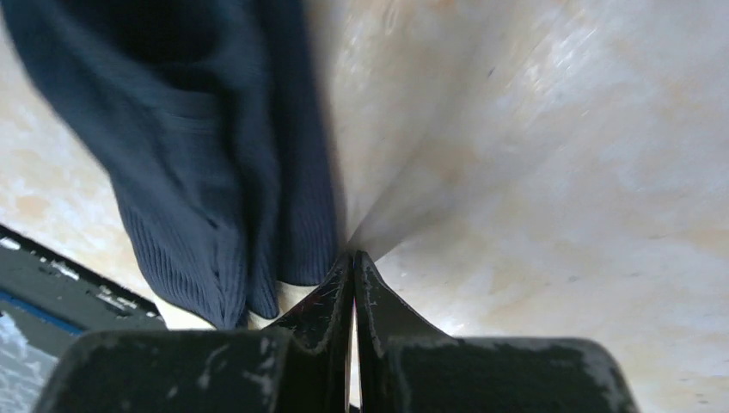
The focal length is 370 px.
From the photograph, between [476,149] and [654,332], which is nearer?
[476,149]

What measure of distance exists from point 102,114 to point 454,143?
0.375 ft

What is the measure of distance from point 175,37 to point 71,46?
0.03 meters

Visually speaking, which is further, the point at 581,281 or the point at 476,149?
the point at 581,281

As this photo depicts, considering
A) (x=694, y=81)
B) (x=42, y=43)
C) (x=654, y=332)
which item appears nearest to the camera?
(x=694, y=81)

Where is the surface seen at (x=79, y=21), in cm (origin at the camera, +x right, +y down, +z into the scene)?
(-8.4, -5.5, 10.7)

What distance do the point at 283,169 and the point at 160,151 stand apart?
40 millimetres

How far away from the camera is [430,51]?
0.324 feet

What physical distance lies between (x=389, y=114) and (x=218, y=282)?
94 mm

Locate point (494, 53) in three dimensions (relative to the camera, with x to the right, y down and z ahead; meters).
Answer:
(0.034, -0.040, 0.096)

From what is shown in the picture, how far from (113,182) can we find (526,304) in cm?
16.8

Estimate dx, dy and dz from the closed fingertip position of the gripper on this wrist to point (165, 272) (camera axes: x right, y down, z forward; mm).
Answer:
(-80, 6, 7)

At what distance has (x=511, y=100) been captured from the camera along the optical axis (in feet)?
0.33

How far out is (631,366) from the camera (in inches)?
6.02

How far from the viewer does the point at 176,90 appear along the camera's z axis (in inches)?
4.22

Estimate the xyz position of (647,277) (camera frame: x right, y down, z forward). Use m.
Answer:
(0.097, 0.023, 0.125)

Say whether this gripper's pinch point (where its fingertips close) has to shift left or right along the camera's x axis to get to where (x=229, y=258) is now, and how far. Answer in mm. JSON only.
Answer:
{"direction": "left", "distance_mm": 46}

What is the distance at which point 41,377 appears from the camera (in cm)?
30.4

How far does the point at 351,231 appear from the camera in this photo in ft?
0.47

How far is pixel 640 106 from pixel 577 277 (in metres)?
0.06

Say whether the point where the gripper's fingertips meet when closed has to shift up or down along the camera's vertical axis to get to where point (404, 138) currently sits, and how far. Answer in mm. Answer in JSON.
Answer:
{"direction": "up", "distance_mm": 42}

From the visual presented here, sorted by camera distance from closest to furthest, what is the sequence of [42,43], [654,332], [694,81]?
[694,81]
[42,43]
[654,332]

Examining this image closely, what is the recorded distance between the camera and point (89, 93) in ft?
0.39

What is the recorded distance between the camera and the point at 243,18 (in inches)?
3.95

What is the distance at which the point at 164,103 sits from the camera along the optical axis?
10.9 cm

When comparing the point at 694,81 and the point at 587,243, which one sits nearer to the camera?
the point at 694,81

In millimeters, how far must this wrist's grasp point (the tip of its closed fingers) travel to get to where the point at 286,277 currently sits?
29
